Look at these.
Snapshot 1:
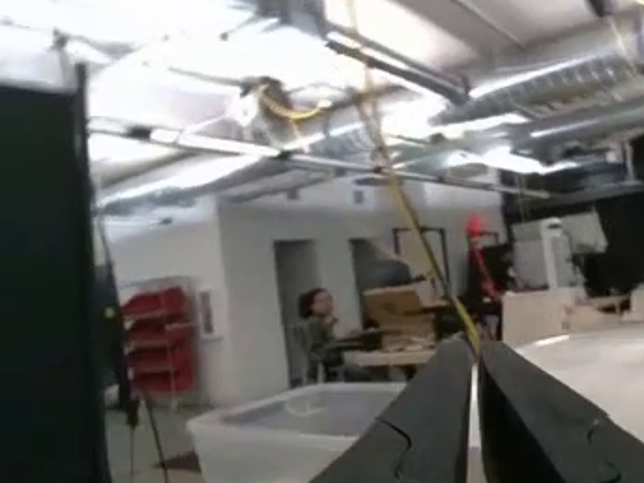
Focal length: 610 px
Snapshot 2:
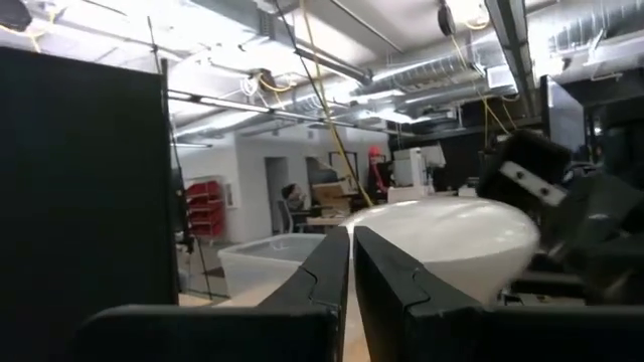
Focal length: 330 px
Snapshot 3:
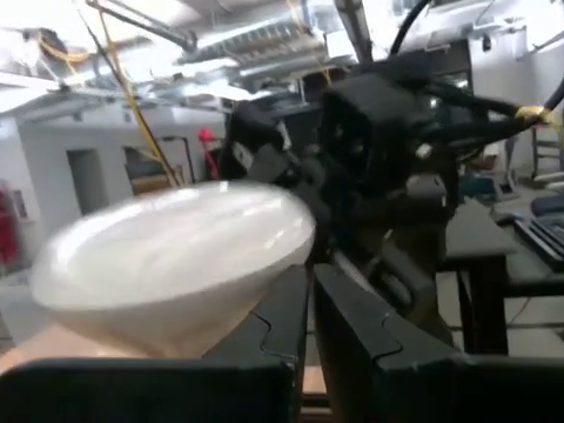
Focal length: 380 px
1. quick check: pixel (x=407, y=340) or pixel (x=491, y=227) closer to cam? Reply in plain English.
Pretty sure it's pixel (x=407, y=340).
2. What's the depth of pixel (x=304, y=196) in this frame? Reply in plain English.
10.5 in.
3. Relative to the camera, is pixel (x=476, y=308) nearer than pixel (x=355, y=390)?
no
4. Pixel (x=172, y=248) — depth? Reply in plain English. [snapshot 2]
Maybe 44.4 in.
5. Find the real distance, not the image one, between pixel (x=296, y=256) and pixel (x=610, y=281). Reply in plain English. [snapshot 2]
My estimate is 42.8 in.
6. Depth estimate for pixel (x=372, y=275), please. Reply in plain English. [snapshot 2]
Roughly 3.2 in from the viewpoint.
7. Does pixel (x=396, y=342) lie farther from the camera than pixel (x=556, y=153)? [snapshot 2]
no
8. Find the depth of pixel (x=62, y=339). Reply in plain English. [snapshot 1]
The depth is 40.3 in.
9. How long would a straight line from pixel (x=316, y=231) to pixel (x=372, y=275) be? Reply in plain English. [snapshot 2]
Somewhere around 128.2 in.
